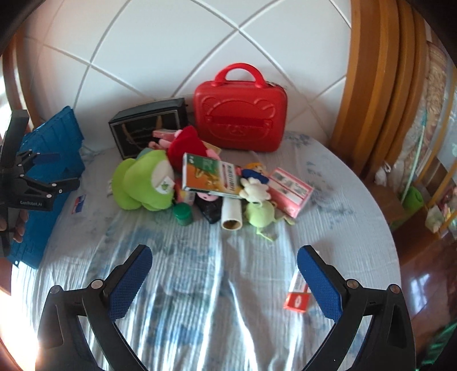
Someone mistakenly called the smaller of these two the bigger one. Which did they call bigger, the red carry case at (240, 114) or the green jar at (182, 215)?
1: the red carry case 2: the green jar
2
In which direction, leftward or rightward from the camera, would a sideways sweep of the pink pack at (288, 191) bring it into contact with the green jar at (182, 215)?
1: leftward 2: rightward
1
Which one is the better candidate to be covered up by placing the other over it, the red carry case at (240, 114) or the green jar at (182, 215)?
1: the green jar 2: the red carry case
1
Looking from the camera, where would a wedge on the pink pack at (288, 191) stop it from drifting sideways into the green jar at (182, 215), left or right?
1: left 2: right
1
